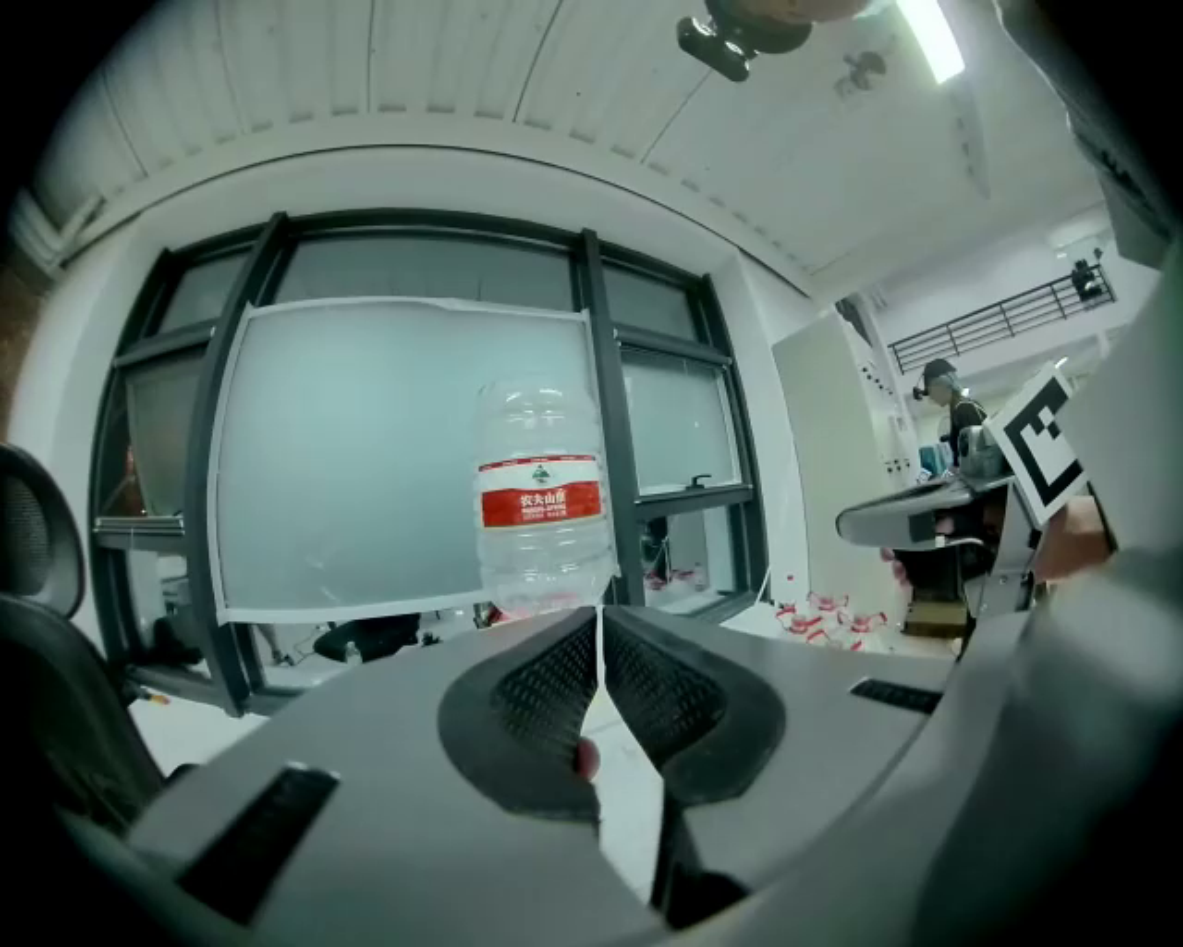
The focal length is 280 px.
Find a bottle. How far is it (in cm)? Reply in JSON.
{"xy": [544, 533], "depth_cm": 40.0}
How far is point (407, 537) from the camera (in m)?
0.834
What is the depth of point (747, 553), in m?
1.494
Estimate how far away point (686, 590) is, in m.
1.718
